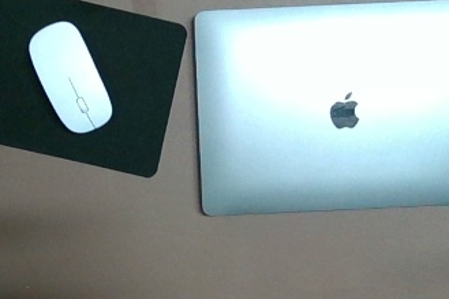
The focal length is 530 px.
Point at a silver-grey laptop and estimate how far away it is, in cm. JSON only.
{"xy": [336, 107], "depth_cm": 55.2}
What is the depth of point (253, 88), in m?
0.548
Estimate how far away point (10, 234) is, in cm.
58.7
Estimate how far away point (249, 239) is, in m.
0.587
